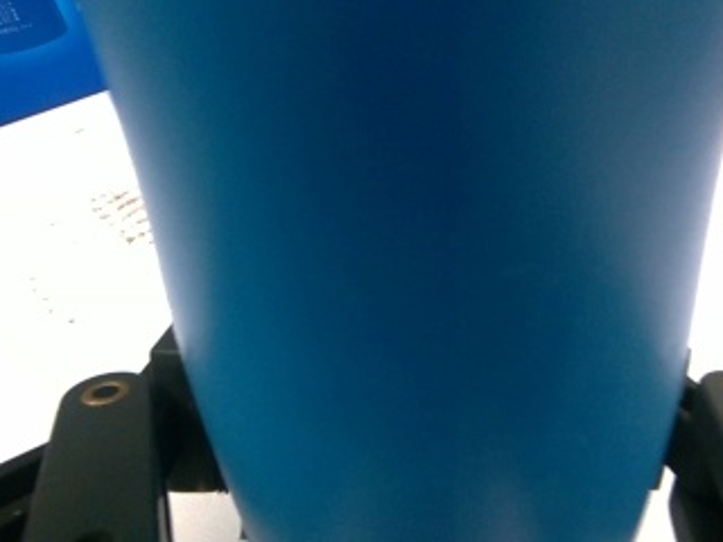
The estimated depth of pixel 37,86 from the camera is 37.5 centimetres.
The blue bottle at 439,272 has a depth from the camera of 4.2 centimetres.
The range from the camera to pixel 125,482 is 5.4 centimetres.
